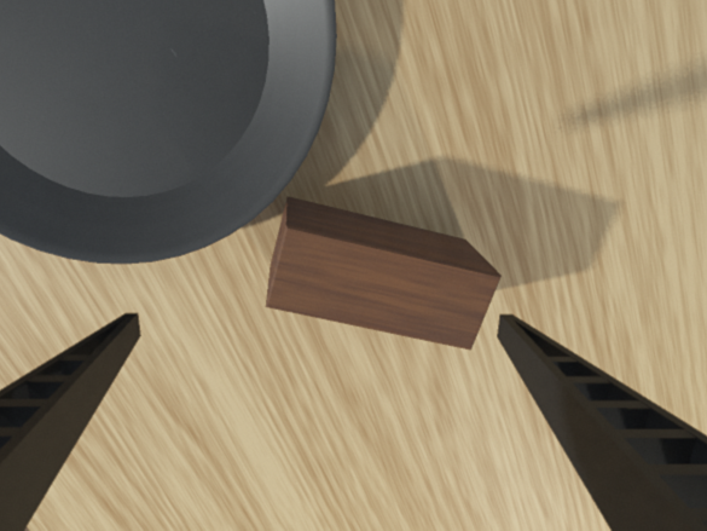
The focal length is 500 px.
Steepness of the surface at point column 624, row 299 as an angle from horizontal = 0 degrees
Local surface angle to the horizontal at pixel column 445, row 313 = 0 degrees
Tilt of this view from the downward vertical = 23 degrees
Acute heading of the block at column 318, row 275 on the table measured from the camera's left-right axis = 16 degrees
